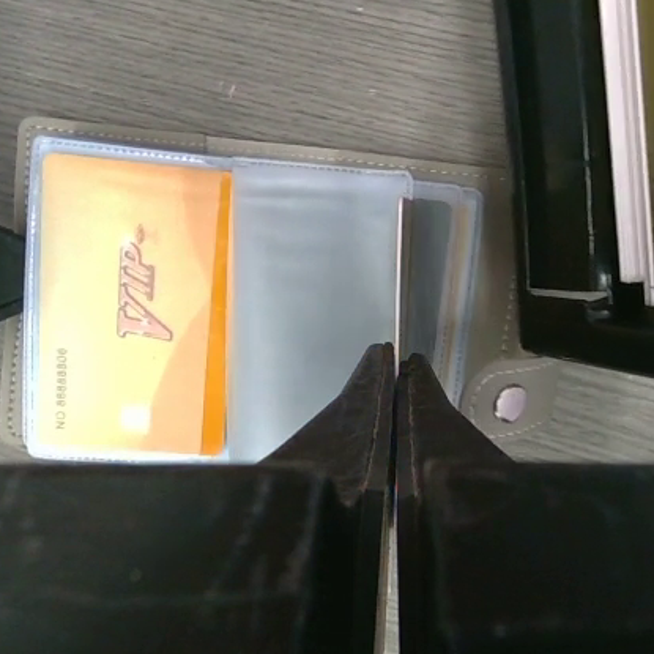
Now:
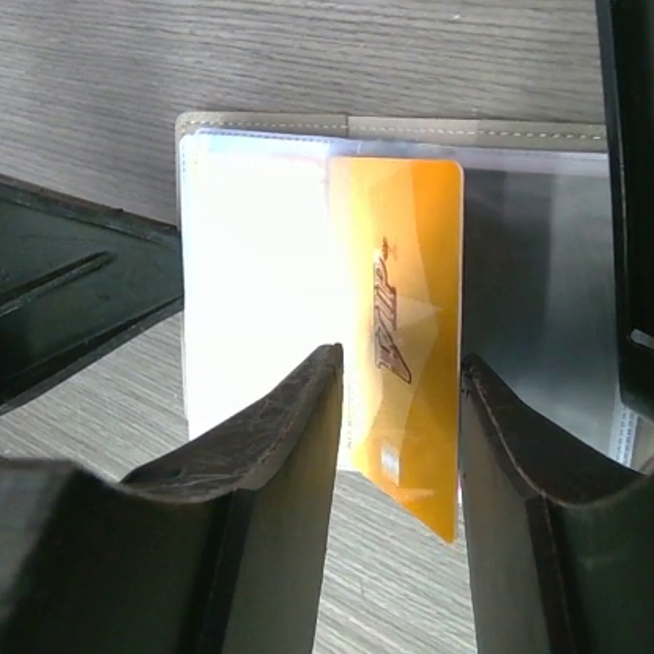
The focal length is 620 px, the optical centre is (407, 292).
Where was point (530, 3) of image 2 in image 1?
[424, 6]
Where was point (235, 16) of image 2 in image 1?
out of view
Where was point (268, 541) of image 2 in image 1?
on the gripper
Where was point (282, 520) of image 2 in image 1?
on the gripper
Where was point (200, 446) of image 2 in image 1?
on the gripper
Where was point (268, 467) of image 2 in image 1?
on the gripper
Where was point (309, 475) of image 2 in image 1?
on the gripper
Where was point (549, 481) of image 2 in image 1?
on the gripper
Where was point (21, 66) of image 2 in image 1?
out of view
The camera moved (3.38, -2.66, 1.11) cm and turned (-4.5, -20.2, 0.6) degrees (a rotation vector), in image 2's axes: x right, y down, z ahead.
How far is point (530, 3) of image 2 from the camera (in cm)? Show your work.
In image 1: (424, 6)
Lens distortion: small
Without the rotation = (424, 6) rotated by (4.5, 20.2, -0.6) degrees = (657, -82)
Parallax in x = 657 − 530 = 127 px
Pixels from centre = 657 − 407 = 250 px
Depth = (focal length × move right − pixels from centre × move ahead) ÷ parallax = (620 × 3.38 − 250 × 1.11) ÷ 127 = (2095.6 − 277.5) ÷ 127 = 1818.1 ÷ 127 = 14.3 cm
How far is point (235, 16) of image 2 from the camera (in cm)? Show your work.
In image 1: out of view, so can't triangulate
Depth by eye ≈ 18.4 cm
